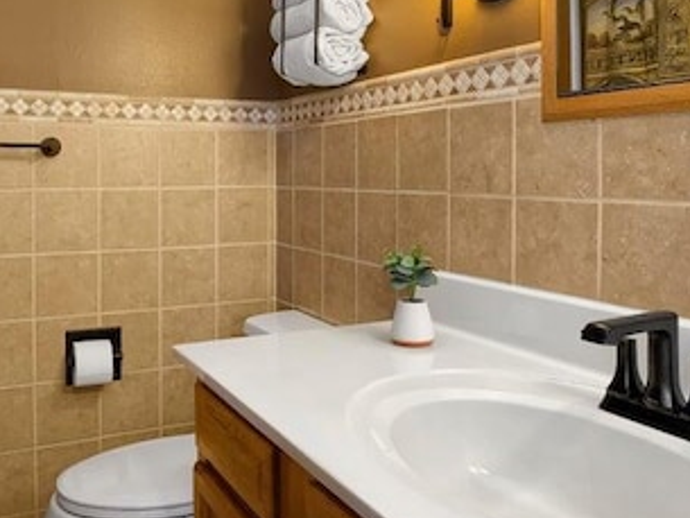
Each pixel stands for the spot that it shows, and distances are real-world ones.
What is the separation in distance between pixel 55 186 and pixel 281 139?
70 cm

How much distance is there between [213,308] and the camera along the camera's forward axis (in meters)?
2.00

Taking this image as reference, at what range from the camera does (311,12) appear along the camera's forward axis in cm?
159

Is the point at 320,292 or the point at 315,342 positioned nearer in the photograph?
the point at 315,342

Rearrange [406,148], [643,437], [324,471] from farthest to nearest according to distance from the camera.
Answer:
[406,148] → [643,437] → [324,471]

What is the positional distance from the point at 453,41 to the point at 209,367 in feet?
2.67

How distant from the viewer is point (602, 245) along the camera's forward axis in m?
1.08

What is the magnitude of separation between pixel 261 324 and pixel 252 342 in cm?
62

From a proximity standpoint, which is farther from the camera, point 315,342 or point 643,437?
point 315,342

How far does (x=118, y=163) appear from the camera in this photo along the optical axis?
71.1 inches

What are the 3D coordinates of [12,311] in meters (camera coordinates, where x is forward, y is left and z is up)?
(1.71, 0.91, -0.14)

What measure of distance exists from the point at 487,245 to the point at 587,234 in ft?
0.71

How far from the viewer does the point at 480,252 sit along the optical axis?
1300 millimetres

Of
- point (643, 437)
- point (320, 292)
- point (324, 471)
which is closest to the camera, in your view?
point (324, 471)

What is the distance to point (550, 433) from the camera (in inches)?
38.4

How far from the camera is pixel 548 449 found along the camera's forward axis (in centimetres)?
98

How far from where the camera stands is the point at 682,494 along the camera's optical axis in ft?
2.69

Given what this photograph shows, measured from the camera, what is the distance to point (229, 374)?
105 centimetres

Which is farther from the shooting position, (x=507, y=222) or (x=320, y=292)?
(x=320, y=292)

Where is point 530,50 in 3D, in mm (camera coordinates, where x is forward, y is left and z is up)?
(1159, -322, 372)

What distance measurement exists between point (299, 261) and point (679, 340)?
114cm

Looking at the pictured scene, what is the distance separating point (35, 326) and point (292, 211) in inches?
31.6

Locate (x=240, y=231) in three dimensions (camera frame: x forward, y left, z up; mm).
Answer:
(2008, 332, 89)
